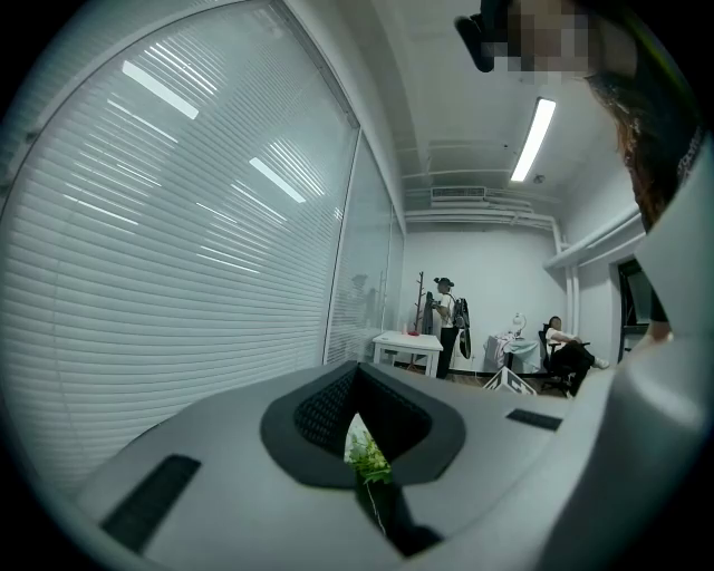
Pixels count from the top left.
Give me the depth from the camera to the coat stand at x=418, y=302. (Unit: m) Its depth is about 2.478 metres.
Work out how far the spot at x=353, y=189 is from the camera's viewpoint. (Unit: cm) I'd estimate 99.6 centimetres.
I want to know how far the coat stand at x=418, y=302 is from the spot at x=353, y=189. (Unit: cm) I get 198.6 centimetres.
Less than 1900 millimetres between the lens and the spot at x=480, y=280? No.
